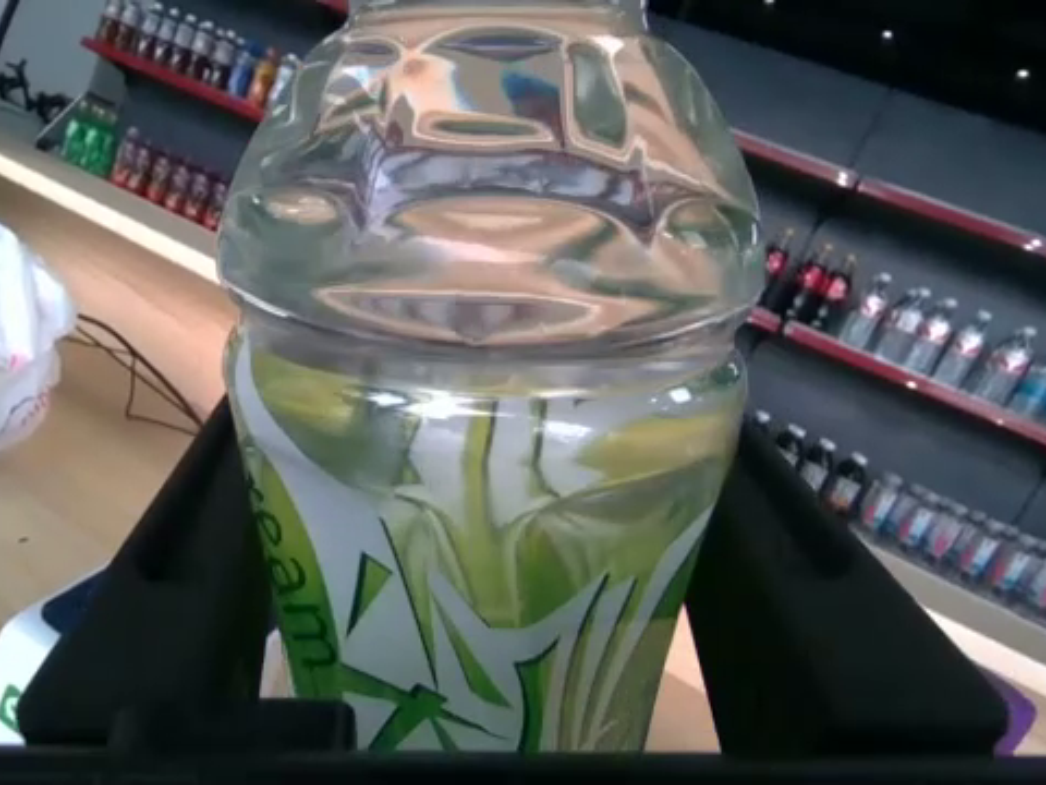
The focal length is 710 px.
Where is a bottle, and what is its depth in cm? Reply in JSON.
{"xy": [970, 339], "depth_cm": 178.9}
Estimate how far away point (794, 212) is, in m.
2.033
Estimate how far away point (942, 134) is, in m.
1.925
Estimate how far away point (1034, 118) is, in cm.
180.1
